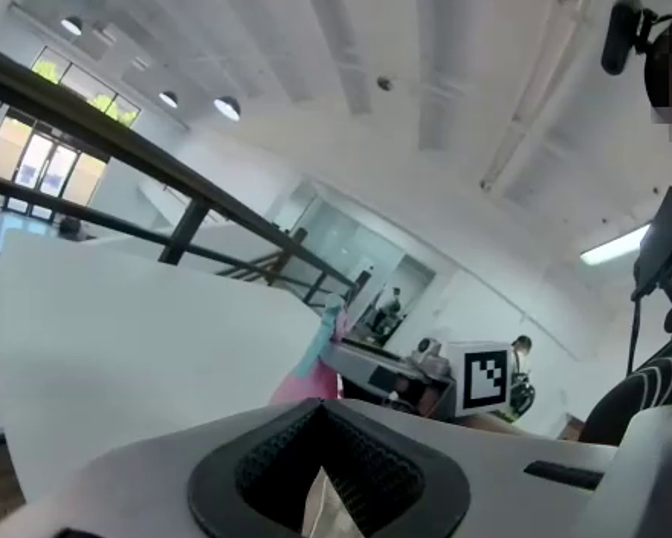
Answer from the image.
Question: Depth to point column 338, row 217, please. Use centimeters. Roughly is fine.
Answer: 381 centimeters

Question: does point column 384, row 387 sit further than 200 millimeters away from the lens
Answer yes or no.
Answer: no

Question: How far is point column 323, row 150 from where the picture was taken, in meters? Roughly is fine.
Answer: 2.79 meters

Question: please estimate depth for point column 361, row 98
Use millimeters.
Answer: 2380 millimeters

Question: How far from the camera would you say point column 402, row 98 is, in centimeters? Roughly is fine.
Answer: 208 centimeters

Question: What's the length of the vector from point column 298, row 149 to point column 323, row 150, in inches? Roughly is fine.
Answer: 14 inches

